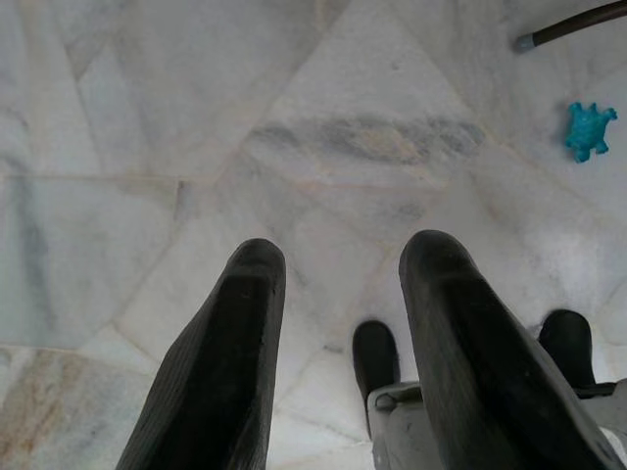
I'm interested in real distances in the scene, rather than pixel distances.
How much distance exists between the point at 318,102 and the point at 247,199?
206 mm

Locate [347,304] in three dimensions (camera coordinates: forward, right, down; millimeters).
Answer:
(655, 48, 109)

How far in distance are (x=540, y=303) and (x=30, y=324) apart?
0.875 metres

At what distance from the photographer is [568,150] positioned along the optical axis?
0.632 metres

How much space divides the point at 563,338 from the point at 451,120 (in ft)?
1.255

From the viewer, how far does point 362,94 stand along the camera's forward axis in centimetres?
67.0

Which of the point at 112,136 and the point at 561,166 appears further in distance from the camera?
the point at 112,136

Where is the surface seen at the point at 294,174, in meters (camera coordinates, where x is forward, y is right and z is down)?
(0.674, -0.040, -0.106)

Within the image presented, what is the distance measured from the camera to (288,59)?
687mm

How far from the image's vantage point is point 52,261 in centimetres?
71.1

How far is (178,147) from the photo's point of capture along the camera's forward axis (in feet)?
2.290

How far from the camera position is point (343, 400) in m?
0.647

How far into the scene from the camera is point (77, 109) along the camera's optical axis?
72.5cm

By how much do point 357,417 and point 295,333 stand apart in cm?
16.7

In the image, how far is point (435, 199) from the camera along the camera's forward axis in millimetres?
650

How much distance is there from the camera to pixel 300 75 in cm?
68.3

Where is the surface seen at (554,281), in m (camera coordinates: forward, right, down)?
(0.632, 0.376, 0.070)

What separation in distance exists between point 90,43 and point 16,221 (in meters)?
0.357

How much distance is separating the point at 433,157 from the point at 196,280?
0.450 metres

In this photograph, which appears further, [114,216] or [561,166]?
[114,216]
